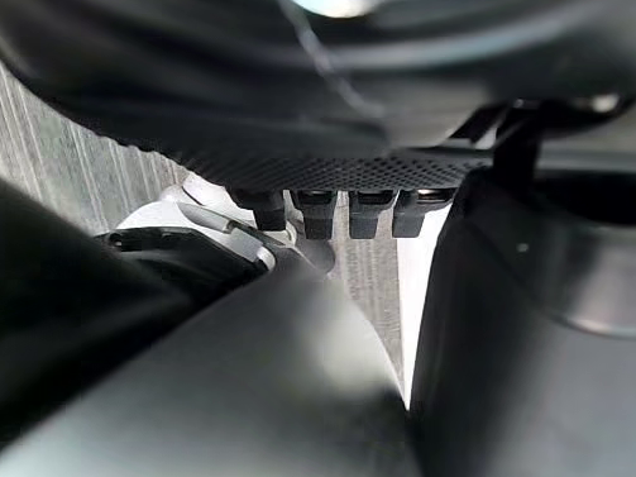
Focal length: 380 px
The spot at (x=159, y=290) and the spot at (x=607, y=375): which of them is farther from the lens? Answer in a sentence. The spot at (x=159, y=290), it's more distant.
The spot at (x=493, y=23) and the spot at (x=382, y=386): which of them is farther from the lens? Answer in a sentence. The spot at (x=382, y=386), it's more distant.
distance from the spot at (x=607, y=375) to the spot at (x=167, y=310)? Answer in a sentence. They're about 0.072 meters apart.
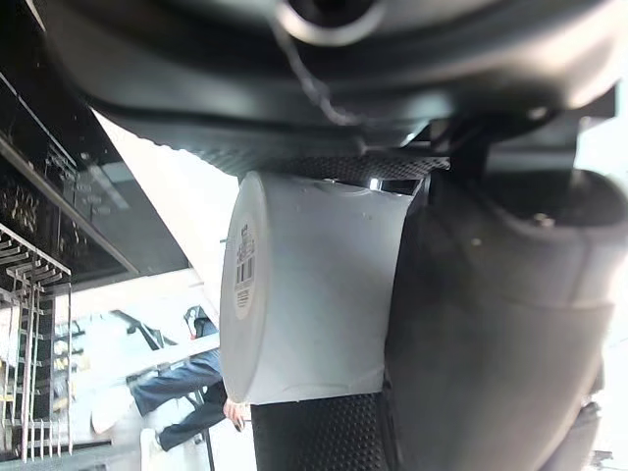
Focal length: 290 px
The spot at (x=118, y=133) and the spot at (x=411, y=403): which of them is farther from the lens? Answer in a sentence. The spot at (x=118, y=133), it's more distant.
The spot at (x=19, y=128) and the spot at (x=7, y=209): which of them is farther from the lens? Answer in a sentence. The spot at (x=7, y=209), it's more distant.
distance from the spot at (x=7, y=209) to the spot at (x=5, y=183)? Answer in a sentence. They're about 0.058 meters apart.
